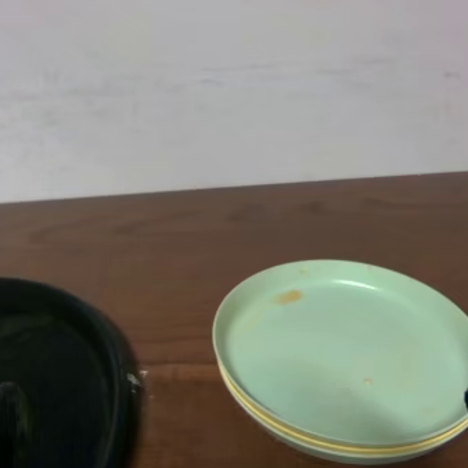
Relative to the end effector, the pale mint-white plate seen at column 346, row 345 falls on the right.
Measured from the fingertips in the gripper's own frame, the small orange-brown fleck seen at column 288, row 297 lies 4.2 cm right, 12.5 cm down and 25.7 cm forward.
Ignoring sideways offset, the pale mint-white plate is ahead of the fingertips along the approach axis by 20.4 cm.
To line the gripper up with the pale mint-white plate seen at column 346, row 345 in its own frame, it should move 8.1 cm right and 13.5 cm down.
